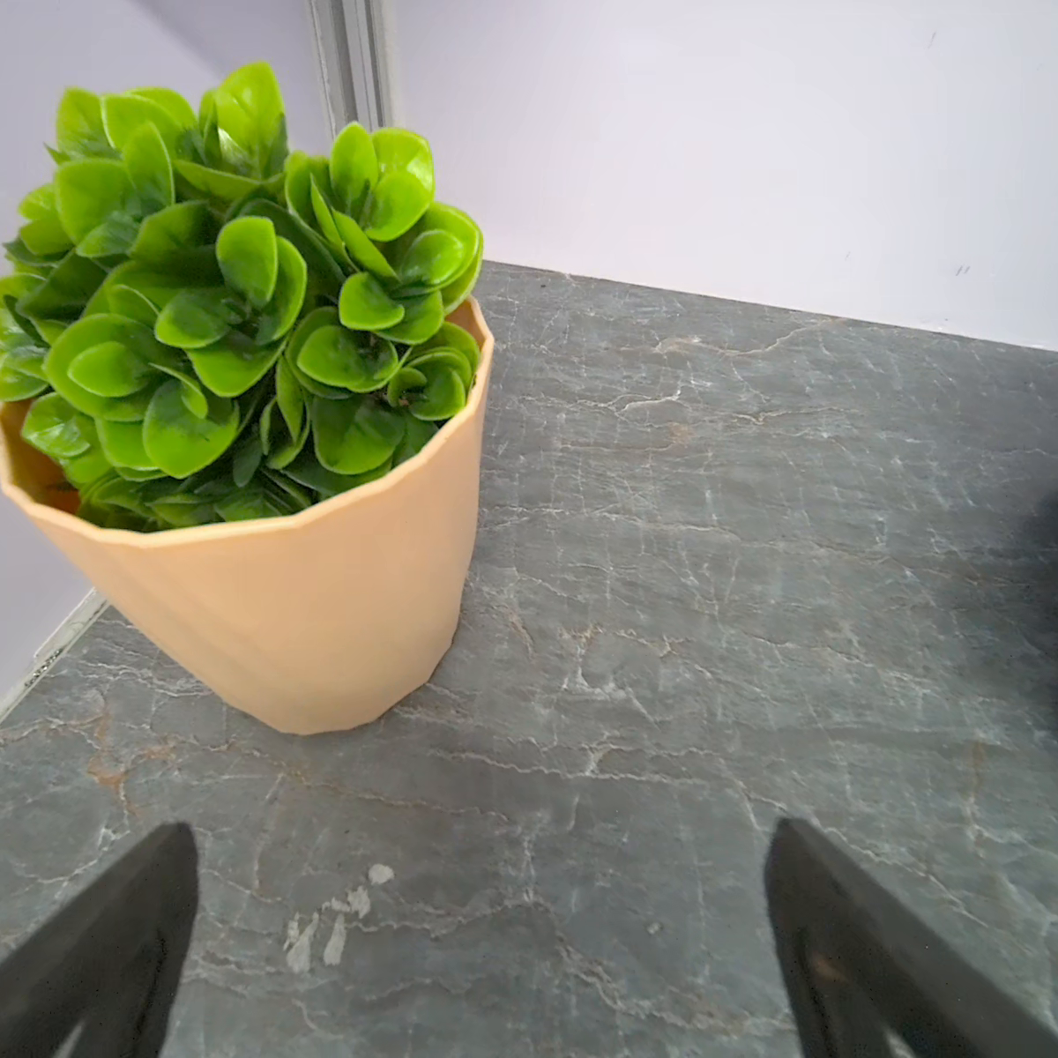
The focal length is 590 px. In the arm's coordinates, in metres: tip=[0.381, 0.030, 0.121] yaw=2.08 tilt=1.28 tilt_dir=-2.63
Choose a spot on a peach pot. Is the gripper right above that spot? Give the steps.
Peach pot: pixel (271, 587)
Spot straight below the gripper: (465, 1004)
Error right in the image ≈ -0.045 m
Error up in the image ≈ 0.057 m
Image right, in the arm's axes = (cos(yaw), sin(yaw)) = (cos(2.08), sin(2.08)) = (-0.487, 0.873)
Image up, in the arm's axes = (-sin(yaw), cos(yaw)) = (-0.873, -0.487)
Move = error right × image right + error up × image up = -0.045 × (-0.487, 0.873) + 0.057 × (-0.873, -0.487) = (-0.028, -0.067) m
Goal = tip + move = (0.381, 0.030) + (-0.028, -0.067) = (0.353, -0.037) m
Length of the move = √((-0.028)² + (-0.067)²) = 0.073 m
Lined up (within 0.02 m)? 0.073 ≥ 0.02, so no
